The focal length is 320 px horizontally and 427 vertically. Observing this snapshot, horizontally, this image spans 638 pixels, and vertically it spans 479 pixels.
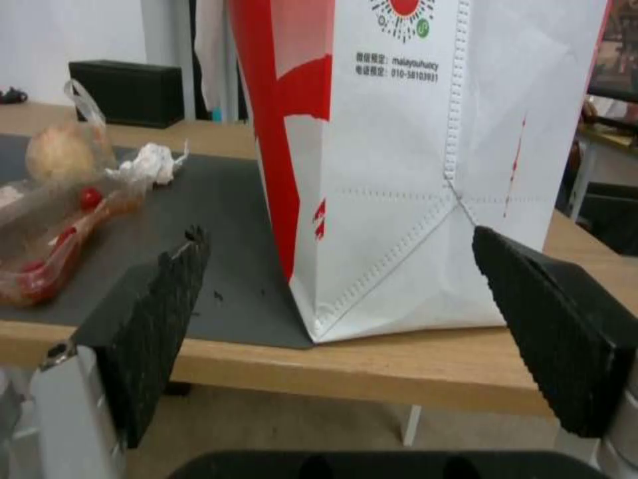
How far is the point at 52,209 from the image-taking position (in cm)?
38.0

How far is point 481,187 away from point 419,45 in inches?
3.64

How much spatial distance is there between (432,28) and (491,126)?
0.069m

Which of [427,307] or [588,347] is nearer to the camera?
[588,347]

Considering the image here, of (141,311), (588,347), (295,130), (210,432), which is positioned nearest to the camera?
(588,347)

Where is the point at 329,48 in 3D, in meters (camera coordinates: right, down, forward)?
(0.006, -0.096, 0.215)

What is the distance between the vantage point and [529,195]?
0.842ft

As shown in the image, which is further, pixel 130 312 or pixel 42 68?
pixel 42 68

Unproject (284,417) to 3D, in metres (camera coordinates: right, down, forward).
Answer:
(-0.129, 0.467, 1.129)

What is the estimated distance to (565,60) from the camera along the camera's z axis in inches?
9.15

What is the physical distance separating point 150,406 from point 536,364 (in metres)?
0.117

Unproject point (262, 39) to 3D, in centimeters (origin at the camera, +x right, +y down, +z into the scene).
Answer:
(-4.3, -11.1, 23.7)

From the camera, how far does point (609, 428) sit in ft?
0.252

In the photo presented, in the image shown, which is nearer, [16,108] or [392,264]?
[392,264]

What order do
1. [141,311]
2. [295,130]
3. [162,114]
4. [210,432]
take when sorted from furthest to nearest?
[210,432] > [162,114] > [295,130] > [141,311]

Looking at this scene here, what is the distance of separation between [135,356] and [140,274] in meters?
0.022

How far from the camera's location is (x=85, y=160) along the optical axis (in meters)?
0.458

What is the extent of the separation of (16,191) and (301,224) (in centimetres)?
37.9

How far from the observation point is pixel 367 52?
8.49 inches

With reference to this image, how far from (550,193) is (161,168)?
1.578 feet

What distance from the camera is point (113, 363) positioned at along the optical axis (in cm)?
8.5

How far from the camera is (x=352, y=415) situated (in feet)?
3.820

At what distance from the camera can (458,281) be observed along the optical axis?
0.857ft
